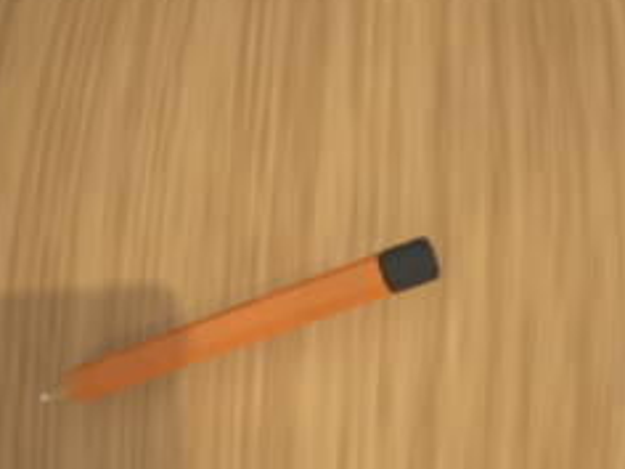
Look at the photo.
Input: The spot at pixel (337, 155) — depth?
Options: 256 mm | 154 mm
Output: 154 mm
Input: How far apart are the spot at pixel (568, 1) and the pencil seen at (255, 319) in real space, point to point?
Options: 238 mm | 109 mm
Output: 109 mm
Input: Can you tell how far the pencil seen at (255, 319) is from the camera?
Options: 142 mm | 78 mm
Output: 142 mm
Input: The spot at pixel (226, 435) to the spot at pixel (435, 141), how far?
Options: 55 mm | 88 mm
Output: 88 mm
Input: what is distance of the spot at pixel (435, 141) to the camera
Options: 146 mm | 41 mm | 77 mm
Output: 146 mm
